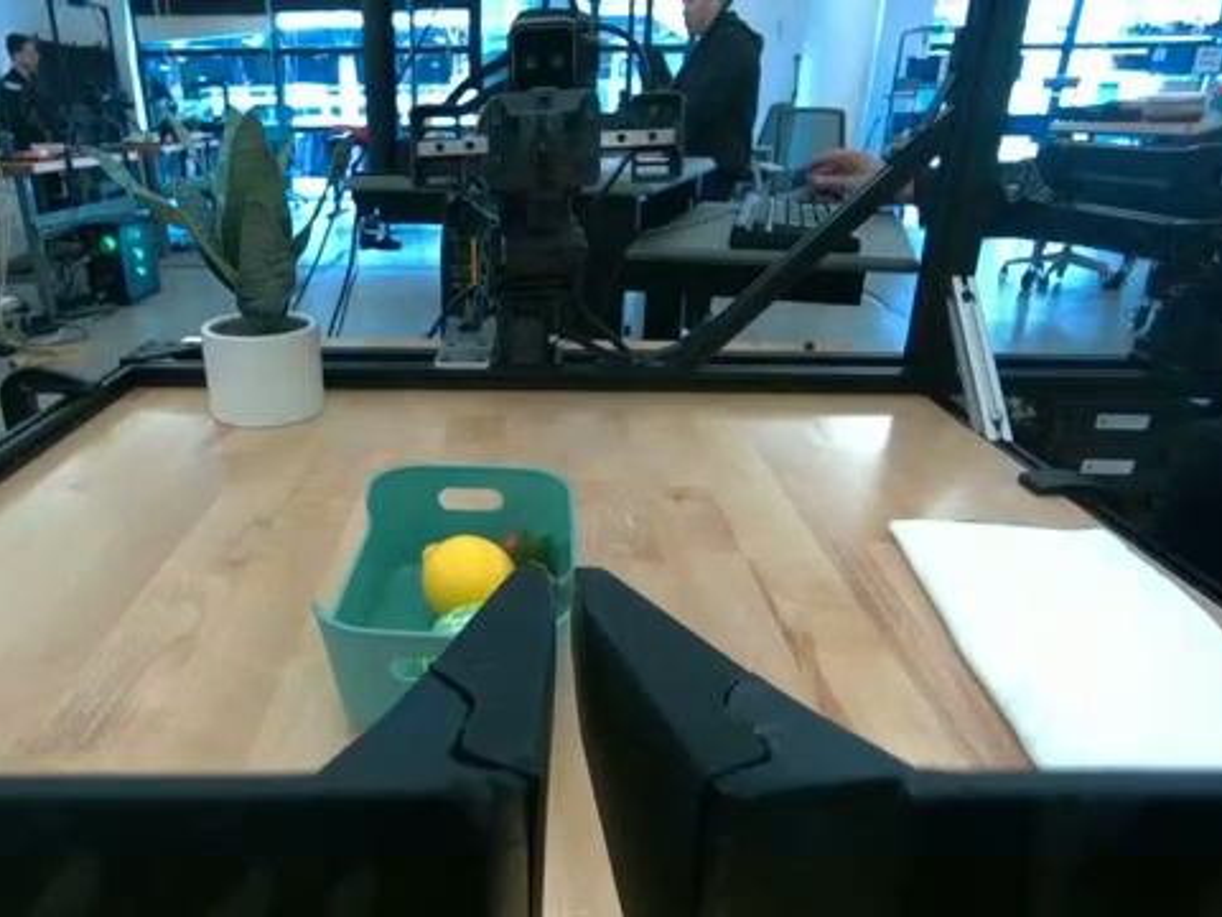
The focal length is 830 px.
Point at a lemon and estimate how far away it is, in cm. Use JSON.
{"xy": [467, 561], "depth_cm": 38.3}
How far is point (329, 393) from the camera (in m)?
0.739
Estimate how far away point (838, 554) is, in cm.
46.8
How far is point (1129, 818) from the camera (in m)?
0.036
